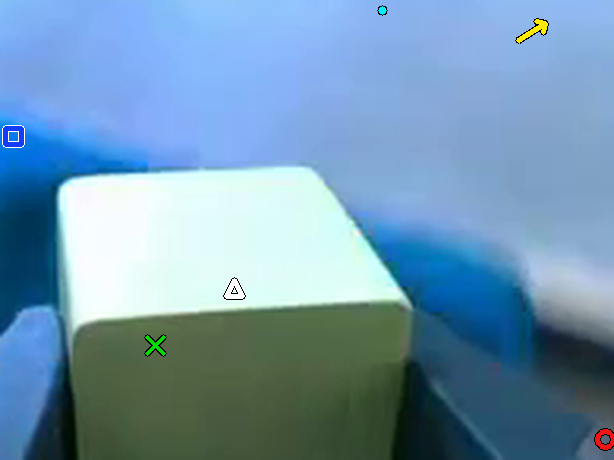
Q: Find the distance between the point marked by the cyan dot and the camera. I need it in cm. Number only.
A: 169.7
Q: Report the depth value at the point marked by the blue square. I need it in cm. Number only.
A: 43.0
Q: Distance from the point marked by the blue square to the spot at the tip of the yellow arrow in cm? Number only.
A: 133.3
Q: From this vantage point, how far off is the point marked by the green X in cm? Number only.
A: 8.7
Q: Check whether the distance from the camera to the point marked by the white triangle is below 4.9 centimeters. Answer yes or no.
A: No
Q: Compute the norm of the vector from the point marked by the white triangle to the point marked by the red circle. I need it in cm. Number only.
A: 3.2
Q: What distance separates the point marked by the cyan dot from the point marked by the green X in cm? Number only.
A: 165.7
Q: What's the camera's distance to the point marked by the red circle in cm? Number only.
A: 8.1
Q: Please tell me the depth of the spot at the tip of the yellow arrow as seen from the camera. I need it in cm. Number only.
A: 164.2
